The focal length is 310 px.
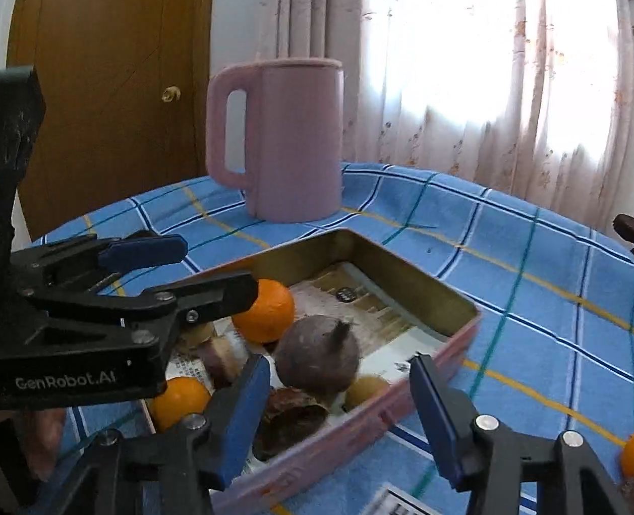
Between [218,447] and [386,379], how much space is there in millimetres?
141

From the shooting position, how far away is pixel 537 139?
1.129 metres

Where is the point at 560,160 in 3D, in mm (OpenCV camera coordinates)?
(1296, -561, 1234)

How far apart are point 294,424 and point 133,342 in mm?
87

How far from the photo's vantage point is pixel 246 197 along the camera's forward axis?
0.422 m

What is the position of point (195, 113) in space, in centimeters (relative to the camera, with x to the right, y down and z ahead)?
(-41.6, -49.3, 91.9)

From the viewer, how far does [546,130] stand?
112.8 centimetres

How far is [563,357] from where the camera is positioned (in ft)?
0.608

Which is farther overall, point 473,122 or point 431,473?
point 473,122

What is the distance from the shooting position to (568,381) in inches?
6.47

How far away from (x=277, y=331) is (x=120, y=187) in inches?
38.90

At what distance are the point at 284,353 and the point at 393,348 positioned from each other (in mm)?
89

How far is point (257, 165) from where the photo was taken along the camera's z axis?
1.257ft

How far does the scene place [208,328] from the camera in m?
0.202

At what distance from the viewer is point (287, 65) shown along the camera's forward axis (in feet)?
1.030

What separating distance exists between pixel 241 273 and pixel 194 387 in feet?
0.239

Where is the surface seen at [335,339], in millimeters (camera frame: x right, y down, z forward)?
(9, 42, 154)

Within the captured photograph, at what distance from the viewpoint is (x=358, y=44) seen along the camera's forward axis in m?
0.824

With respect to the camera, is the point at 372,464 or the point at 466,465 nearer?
the point at 466,465

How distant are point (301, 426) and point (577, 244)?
0.353 metres

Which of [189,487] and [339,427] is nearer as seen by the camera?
[189,487]

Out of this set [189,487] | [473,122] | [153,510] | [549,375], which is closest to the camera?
[189,487]

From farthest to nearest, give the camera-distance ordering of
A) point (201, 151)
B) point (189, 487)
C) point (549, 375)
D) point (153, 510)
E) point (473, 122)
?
point (473, 122) → point (201, 151) → point (549, 375) → point (153, 510) → point (189, 487)
